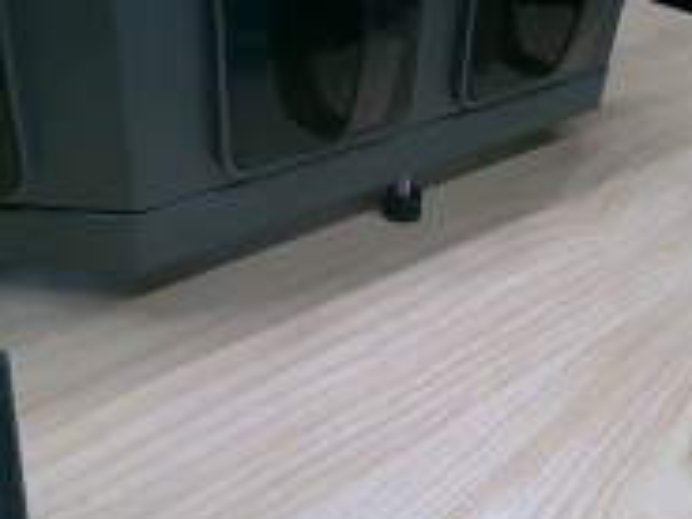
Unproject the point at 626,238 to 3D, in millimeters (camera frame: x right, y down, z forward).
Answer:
(96, -7, 287)

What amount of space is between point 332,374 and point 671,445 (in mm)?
84

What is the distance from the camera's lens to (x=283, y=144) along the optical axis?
0.741ft

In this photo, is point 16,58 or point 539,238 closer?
point 16,58

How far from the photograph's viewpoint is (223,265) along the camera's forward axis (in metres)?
0.249

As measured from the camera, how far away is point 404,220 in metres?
0.281

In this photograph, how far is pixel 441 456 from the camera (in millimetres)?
186

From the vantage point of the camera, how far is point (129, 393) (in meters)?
0.195

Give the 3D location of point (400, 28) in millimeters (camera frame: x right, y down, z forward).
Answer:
(13, -57, 210)

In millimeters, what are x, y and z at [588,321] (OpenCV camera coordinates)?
(70, 18, 240)

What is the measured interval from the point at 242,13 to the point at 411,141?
3.36 inches

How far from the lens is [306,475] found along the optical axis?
17.8 cm

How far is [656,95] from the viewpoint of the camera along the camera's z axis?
0.420 metres

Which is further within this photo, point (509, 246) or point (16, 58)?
point (509, 246)

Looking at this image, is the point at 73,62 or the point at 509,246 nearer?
the point at 73,62

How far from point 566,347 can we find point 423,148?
8.4 cm

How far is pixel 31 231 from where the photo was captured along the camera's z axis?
0.210m

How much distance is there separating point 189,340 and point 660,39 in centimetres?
39.6

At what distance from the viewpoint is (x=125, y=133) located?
0.194 meters

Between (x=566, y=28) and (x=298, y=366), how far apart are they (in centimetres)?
14.3

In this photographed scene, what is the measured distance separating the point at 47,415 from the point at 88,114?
0.071 m
